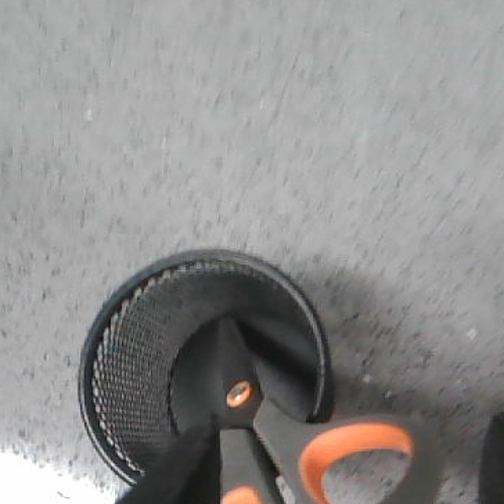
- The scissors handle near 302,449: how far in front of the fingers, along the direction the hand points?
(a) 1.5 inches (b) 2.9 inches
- (b)
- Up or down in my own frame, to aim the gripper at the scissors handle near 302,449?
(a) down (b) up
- (a)
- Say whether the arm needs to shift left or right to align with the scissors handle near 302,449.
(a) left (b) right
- (a)
